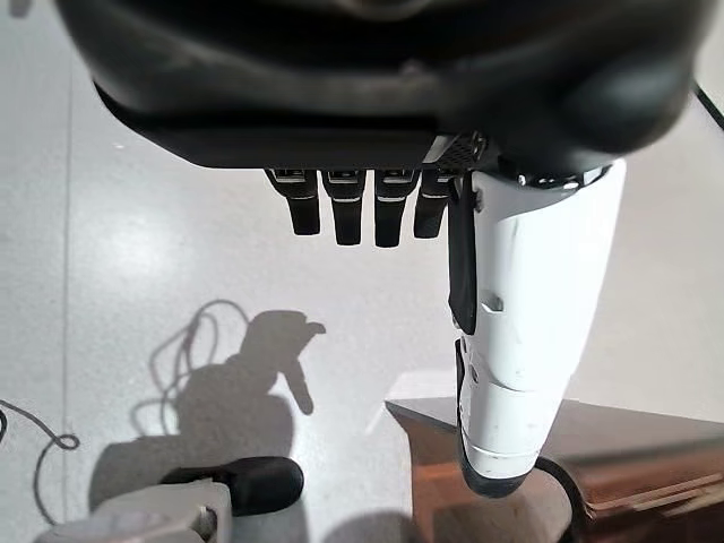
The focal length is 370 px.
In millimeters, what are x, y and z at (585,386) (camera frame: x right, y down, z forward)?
(412, 235, 717)

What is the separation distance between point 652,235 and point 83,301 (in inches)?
47.73

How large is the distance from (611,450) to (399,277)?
0.44m

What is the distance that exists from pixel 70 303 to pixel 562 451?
663mm

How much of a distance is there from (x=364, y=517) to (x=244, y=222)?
0.52m

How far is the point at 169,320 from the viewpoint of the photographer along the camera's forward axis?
57.1cm

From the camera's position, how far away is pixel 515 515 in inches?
23.36

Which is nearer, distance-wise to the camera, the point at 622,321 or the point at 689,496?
the point at 689,496

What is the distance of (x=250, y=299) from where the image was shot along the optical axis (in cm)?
61.9

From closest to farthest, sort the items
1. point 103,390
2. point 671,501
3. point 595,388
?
point 671,501 < point 103,390 < point 595,388

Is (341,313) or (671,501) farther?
(341,313)

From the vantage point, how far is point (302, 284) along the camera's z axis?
655mm

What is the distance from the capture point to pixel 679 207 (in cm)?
100.6

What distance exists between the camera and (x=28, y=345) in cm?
51.3

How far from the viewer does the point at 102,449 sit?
492mm

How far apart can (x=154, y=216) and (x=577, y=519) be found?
68.6 centimetres

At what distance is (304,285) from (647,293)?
30.89 inches

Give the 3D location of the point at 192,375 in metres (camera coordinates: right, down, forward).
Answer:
(-0.270, 0.164, 0.552)

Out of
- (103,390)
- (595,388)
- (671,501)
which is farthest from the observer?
(595,388)

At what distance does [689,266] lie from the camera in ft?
3.06

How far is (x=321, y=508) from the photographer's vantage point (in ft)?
1.73

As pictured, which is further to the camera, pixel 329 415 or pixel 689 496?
pixel 329 415

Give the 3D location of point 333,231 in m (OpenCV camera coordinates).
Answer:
(-0.078, -0.066, 0.712)
